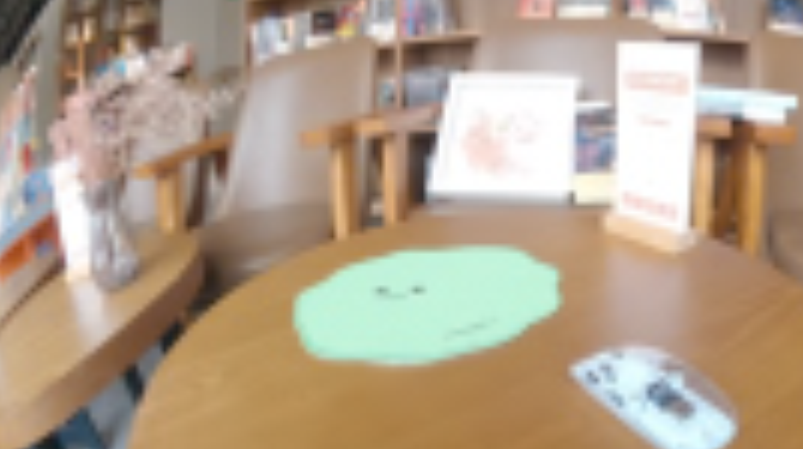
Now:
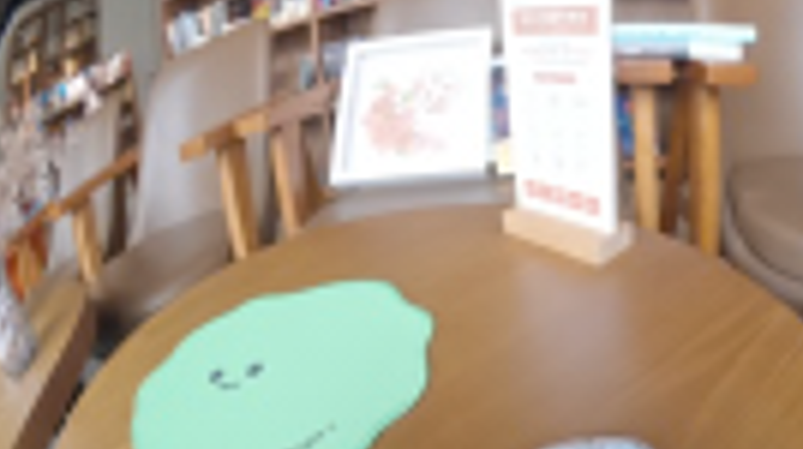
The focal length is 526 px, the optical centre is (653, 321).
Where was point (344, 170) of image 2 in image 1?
[442, 181]
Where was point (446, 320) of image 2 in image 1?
[569, 273]
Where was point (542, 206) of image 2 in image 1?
[634, 212]
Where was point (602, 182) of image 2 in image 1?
[681, 198]
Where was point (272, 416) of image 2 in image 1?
[439, 314]
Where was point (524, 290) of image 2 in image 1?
[622, 263]
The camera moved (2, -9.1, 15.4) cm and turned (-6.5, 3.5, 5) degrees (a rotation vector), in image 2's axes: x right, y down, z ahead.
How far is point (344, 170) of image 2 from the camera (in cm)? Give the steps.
Same point in image 1: (442, 181)
Lens distortion: too large to triangulate
Depth ≈ 79.2 cm
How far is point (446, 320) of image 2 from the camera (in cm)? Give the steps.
Same point in image 1: (569, 273)
Lens distortion: too large to triangulate
Depth ≈ 32.6 cm
